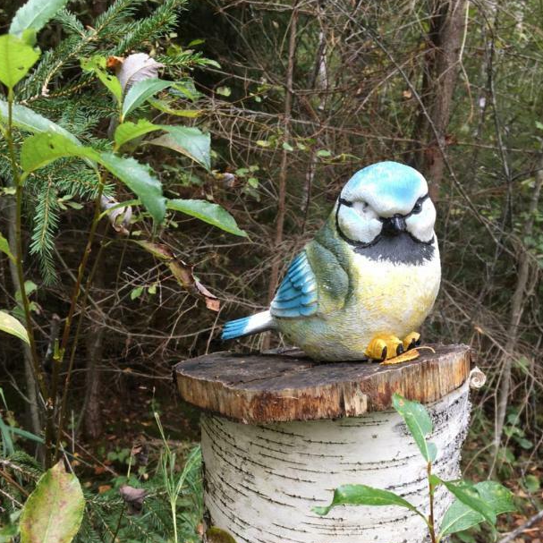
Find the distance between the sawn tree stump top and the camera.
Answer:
0.621m
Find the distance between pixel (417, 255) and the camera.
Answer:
0.736m
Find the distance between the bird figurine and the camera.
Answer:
0.720m
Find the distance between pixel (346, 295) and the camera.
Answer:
0.724m
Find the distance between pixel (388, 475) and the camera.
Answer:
0.645m
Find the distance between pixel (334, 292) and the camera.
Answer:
0.729m
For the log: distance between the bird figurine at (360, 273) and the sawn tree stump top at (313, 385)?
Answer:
0.150m
